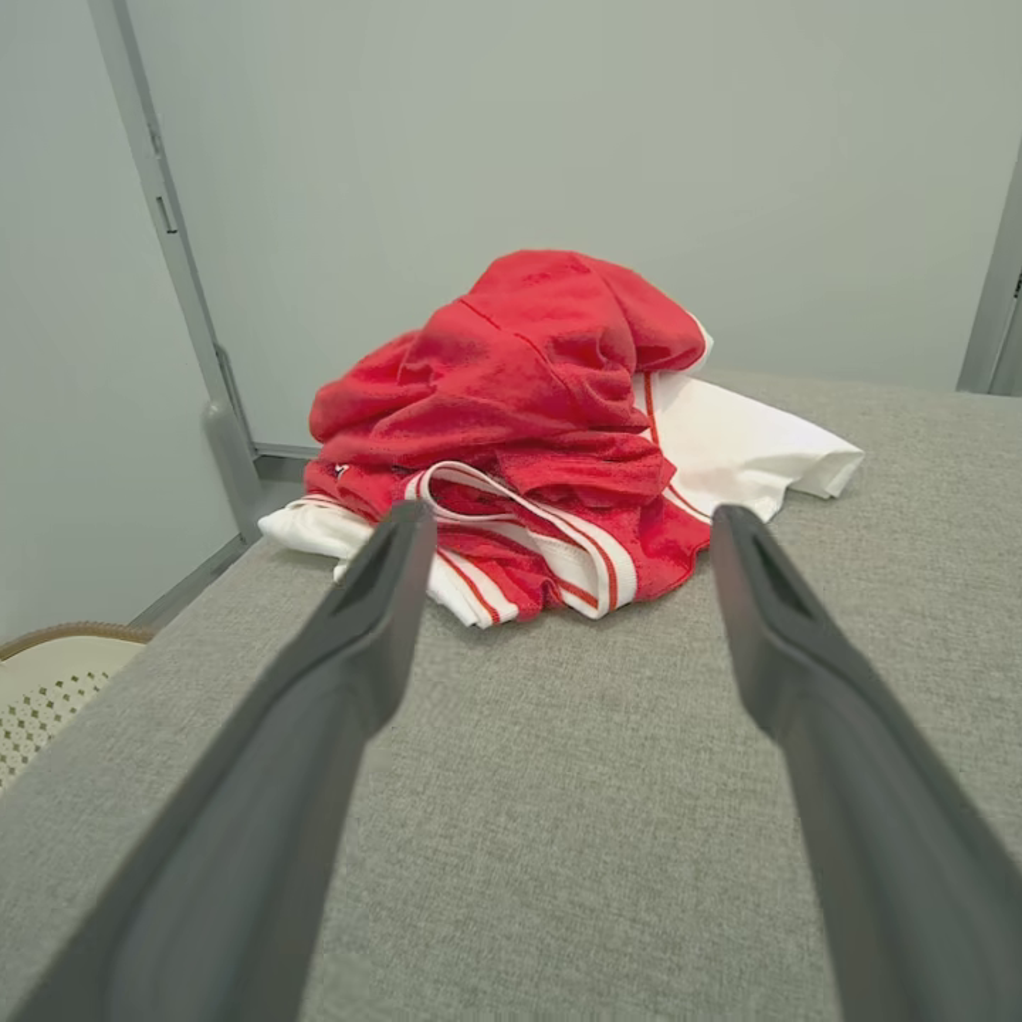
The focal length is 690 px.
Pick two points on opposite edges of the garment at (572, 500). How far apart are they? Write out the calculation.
Real span ≈ 17.9 cm
Edge pixels: (382, 347), (676, 584)
Span in the image = √((676 − 382)² + (584 − 347)²) = 378 px
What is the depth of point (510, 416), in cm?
27.6
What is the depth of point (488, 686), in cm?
25.9
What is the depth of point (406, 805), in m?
0.224
